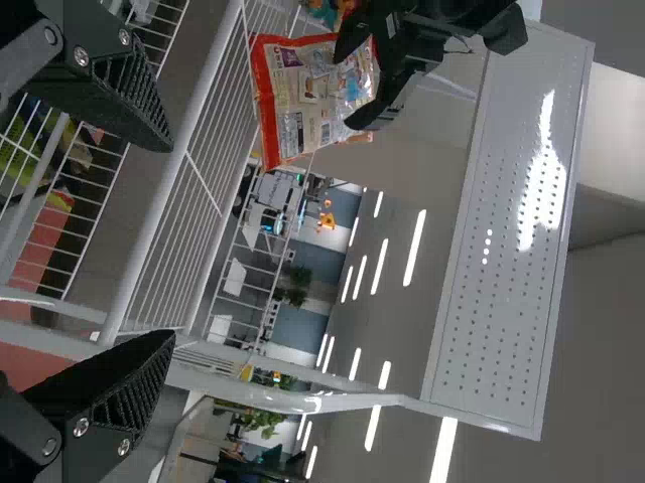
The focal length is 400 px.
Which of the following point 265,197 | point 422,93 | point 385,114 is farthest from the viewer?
point 265,197

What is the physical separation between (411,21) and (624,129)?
2.022 meters

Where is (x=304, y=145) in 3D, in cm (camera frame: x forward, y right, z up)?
(55.7, -3.1, 13.2)

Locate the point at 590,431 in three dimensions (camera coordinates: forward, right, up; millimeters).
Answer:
(1993, 1333, -978)

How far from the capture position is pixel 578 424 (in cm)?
206.8

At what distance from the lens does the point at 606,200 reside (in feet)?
6.028

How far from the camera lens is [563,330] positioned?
2378 millimetres

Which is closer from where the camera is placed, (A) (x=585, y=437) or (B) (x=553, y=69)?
(B) (x=553, y=69)

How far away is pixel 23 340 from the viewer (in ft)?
0.942

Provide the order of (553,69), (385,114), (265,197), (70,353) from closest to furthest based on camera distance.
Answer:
(70,353), (385,114), (553,69), (265,197)

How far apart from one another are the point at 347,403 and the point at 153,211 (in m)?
0.257

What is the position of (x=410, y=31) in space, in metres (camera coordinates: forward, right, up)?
(0.392, 0.083, 0.207)

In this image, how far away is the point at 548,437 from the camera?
7.366ft

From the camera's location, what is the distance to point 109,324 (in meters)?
0.301

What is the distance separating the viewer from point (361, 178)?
238.0 centimetres

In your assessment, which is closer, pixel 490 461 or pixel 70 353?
pixel 70 353

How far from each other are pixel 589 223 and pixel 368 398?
2156 millimetres

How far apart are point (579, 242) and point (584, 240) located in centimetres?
3.6

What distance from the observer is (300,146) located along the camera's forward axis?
552 millimetres

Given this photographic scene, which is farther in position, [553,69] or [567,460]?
[567,460]

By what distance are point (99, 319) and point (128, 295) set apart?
0.874ft

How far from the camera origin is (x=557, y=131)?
678mm

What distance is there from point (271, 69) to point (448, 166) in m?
1.592
